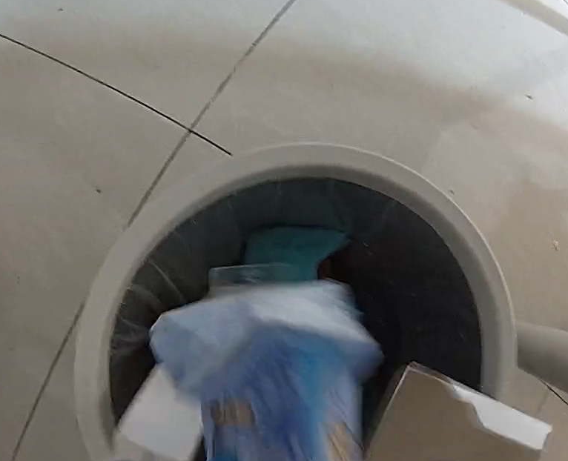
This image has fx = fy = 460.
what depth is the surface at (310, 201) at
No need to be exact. 0.28m
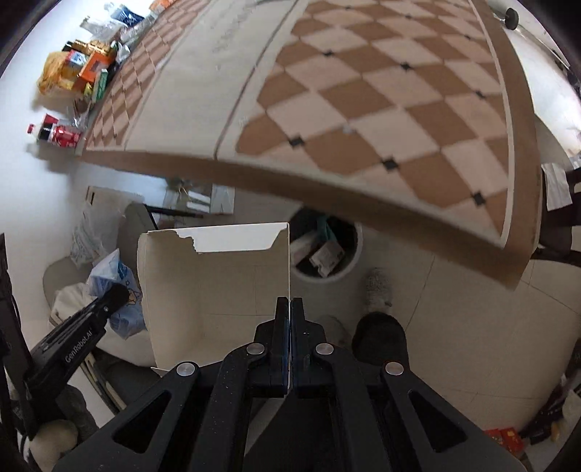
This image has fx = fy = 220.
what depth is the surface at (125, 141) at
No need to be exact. 0.27m
